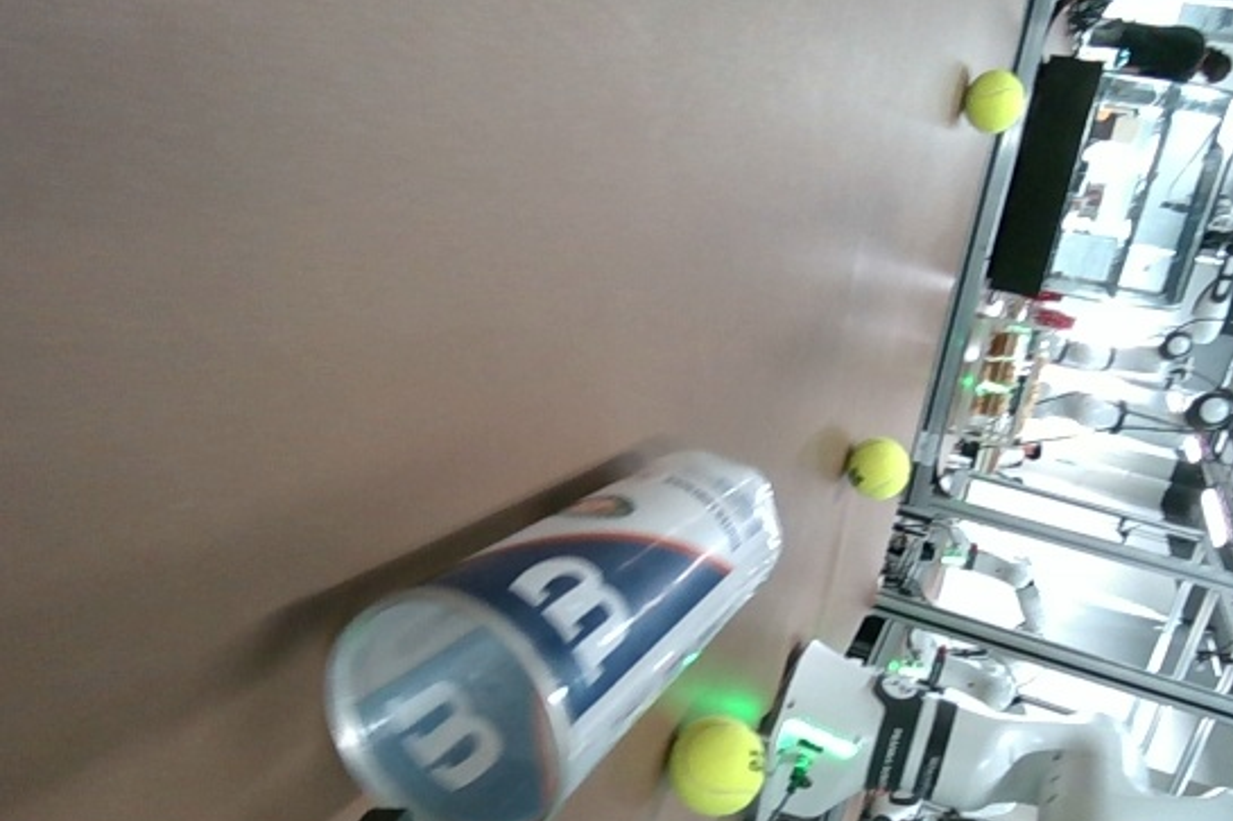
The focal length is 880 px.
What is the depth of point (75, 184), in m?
0.144
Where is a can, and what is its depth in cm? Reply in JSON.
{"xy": [489, 681], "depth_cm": 22.8}
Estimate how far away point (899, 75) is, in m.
0.683
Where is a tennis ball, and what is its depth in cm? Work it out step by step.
Location: (716, 761)
Edges: (716, 718), (716, 815)
Size in the image = 815 - 718 = 97 px
Physical size ≈ 6.5 cm
Distance = focal length × physical size / size in the image = 880 × 6.5 / 97 = 59.0 cm
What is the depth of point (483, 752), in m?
0.230
